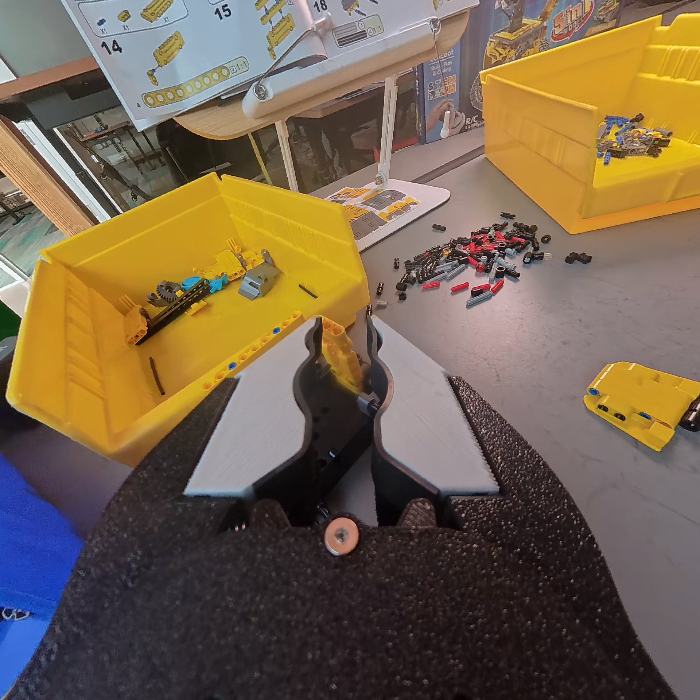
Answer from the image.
> quick q: point (651,347) farther from cam than point (693,483)?
A: Yes
B: No
A
> Which one is deeper in the image, point (305,40) or point (167,147)?
A: point (167,147)
B: point (305,40)
A
> In this picture, how far from the camera is point (311,448)?
A: 0.07 m
B: 0.13 m
A
> distance camera point (678,687)
A: 0.07 m
B: 0.10 m
B
